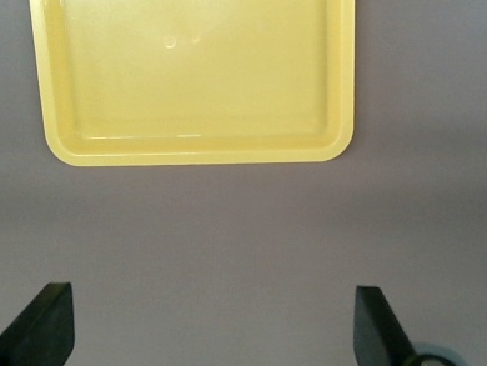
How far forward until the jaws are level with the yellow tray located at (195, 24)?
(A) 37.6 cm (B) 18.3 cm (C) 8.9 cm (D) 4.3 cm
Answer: A
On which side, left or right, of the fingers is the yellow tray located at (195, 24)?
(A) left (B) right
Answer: A
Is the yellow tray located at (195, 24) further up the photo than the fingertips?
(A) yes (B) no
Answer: A
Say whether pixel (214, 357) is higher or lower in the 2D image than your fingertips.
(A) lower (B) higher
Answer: A
